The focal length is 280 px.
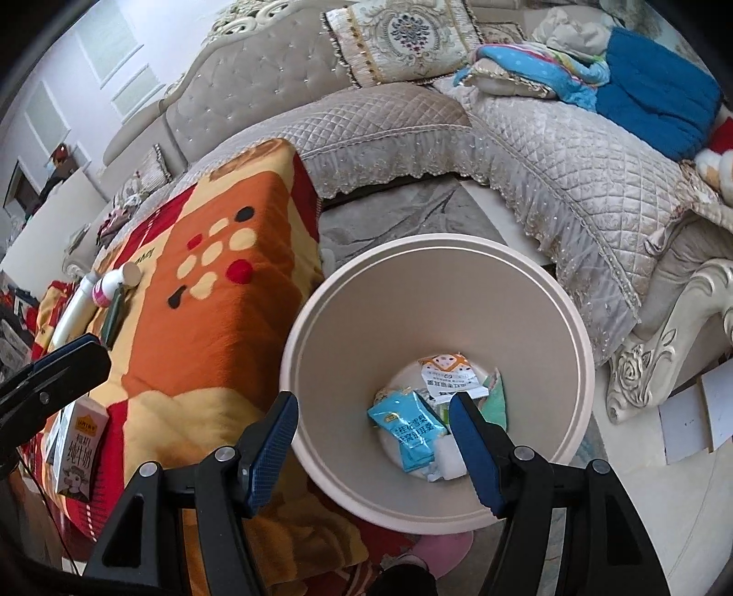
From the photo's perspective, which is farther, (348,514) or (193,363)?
(348,514)

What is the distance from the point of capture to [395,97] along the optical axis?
76.7cm

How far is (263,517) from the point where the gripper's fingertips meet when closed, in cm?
11.7

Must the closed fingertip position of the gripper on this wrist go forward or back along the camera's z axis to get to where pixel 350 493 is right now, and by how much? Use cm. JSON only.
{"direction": "forward", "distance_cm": 4.9}

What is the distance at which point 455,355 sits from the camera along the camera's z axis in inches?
16.11

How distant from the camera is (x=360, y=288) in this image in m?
0.289

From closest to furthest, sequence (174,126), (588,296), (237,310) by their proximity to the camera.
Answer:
(237,310), (588,296), (174,126)

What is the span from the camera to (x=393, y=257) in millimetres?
279

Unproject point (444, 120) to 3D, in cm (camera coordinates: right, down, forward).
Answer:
(26.2, -72.0, 77.5)

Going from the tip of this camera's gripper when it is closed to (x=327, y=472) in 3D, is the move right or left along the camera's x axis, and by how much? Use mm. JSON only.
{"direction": "left", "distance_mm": 33}

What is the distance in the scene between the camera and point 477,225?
0.844 metres

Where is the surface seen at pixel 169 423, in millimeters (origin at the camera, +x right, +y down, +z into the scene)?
(-146, 71, 160)

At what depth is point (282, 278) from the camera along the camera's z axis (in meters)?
0.272

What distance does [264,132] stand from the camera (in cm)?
90.9

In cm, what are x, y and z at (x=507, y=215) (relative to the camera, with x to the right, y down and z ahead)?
(45.8, -36.7, 80.8)

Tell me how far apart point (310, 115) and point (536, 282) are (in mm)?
1049

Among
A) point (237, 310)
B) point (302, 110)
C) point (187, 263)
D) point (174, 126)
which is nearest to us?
point (237, 310)

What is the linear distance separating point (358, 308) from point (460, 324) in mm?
151

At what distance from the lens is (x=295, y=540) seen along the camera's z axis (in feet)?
0.510

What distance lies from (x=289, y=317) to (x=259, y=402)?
0.336ft

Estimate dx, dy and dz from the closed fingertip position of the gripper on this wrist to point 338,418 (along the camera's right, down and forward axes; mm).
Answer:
(-34, 65, 168)

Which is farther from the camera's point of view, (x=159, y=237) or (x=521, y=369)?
(x=159, y=237)

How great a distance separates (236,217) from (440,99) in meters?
0.937

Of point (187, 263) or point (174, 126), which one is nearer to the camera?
point (187, 263)

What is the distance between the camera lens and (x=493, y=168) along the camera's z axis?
2.508 ft

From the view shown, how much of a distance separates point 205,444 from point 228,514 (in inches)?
4.81

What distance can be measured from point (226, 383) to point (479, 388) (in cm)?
31.7
